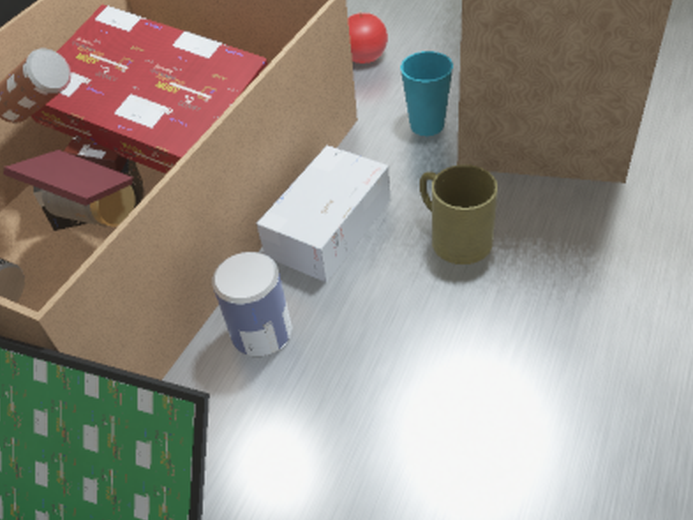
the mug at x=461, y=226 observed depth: 0.905 m
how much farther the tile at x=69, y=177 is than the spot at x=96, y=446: 0.173 m
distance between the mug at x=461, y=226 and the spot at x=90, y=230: 0.517 m
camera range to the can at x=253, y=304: 0.812 m
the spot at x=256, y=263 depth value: 0.840 m
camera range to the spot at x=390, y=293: 0.936 m
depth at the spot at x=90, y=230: 1.054 m
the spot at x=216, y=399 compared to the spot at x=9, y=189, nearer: the spot at x=216, y=399
